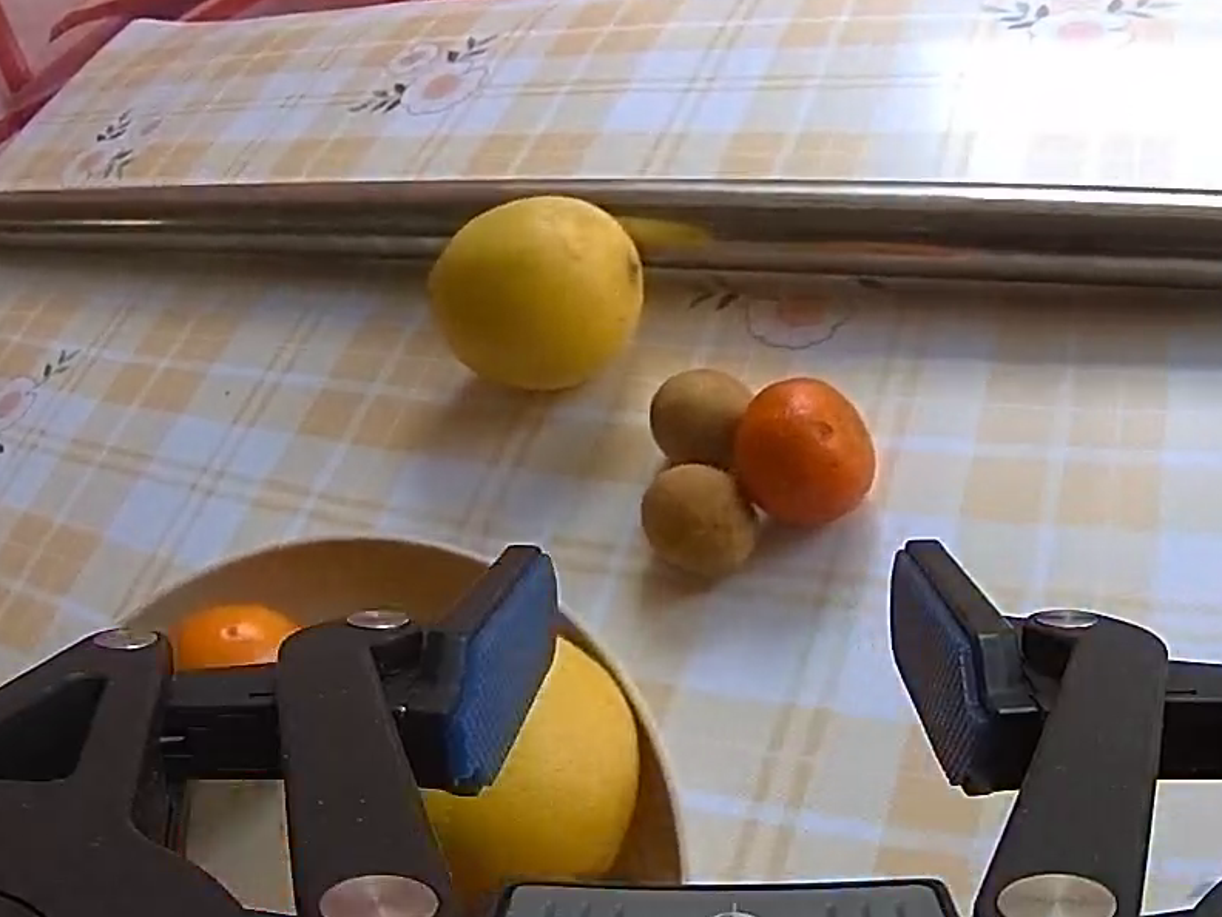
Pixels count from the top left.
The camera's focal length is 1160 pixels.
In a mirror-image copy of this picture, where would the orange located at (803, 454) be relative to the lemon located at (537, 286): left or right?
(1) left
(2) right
1

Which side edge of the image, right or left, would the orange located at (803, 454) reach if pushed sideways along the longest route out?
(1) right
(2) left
2

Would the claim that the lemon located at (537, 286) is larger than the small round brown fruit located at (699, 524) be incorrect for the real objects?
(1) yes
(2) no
2

